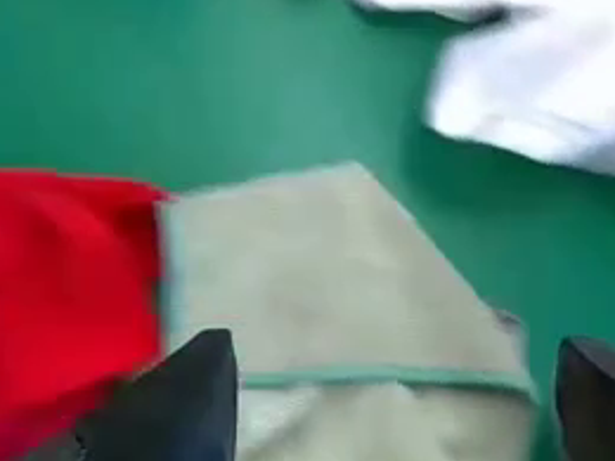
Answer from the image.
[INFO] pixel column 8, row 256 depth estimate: 0.277 m.
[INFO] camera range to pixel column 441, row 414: 0.294 m.
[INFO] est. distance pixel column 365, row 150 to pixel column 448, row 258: 0.062 m.
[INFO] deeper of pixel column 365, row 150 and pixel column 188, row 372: Pixel column 365, row 150.
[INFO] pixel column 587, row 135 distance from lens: 0.311 m.
